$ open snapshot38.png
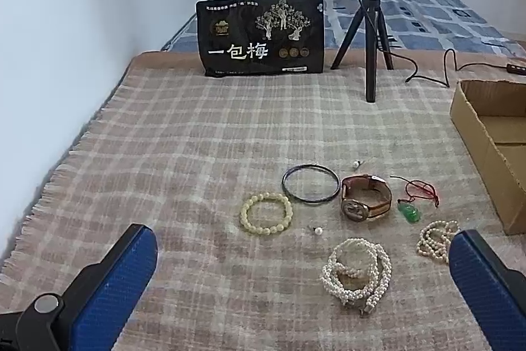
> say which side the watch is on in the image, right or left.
right
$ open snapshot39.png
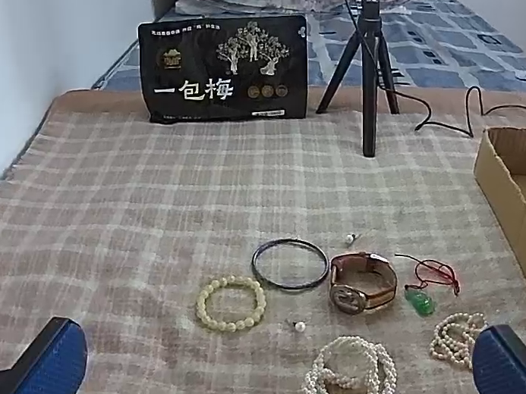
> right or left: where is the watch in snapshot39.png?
right
